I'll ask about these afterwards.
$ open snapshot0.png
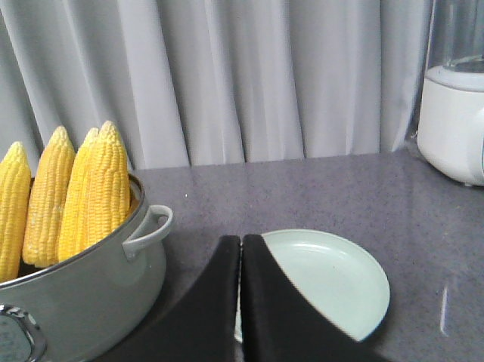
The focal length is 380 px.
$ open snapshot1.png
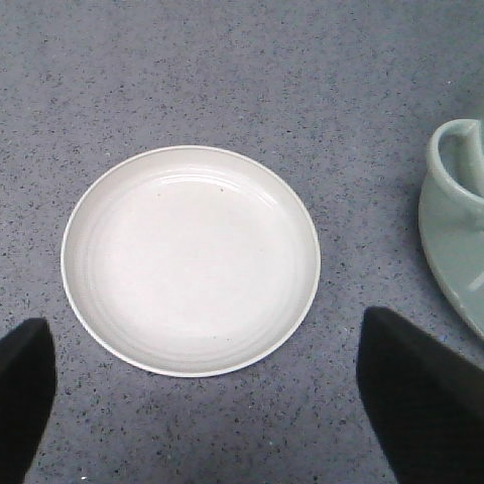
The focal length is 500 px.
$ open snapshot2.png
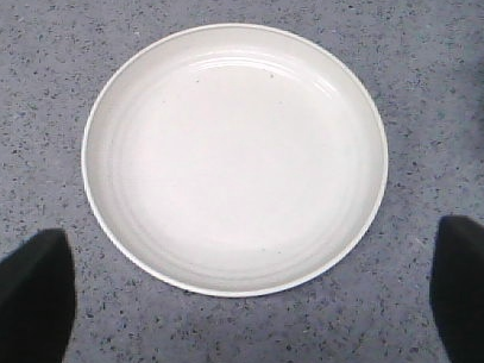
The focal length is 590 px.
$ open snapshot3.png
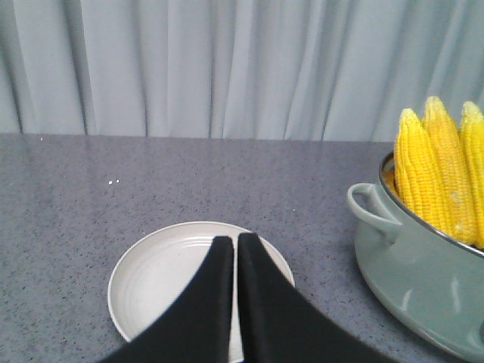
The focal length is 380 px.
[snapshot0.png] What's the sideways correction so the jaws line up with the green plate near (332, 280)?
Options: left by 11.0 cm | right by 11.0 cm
right by 11.0 cm
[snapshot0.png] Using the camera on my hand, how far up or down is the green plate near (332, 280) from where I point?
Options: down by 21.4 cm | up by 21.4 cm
down by 21.4 cm
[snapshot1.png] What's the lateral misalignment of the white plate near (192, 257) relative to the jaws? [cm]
left by 0.7 cm
